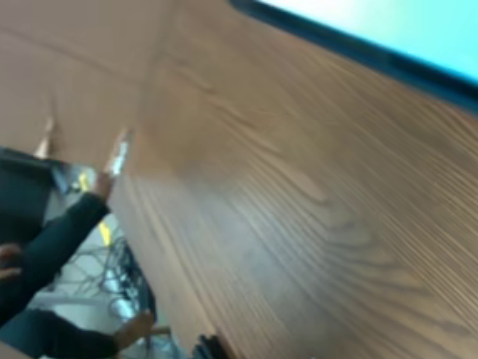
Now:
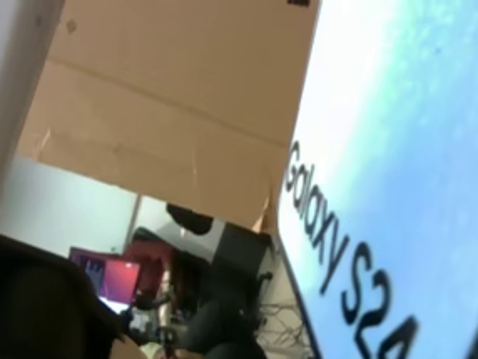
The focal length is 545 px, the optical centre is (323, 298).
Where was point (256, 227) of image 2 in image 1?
[40, 153]
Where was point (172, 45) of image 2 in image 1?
out of view
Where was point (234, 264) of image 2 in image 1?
[12, 212]
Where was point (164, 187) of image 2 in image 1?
out of view
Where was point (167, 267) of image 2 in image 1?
out of view
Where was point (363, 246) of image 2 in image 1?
moved
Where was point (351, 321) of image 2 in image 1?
moved
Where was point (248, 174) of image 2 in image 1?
[21, 87]
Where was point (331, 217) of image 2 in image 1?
out of view
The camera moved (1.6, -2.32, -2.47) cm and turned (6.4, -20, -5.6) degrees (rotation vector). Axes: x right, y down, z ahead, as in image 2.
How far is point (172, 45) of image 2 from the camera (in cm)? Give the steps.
Same point in image 1: out of view, so can't triangulate
Depth ≈ 79.2 cm
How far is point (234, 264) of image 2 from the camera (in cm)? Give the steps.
Same point in image 1: (12, 212)
Lens distortion: small
Corrected for the turn = (12, 212) rotated by (-6.4, 20, 5.6) degrees = (237, 263)
Shift in x = 237 - 234 = 3 px, too small to triangulate
Depth ≈ 428.4 cm
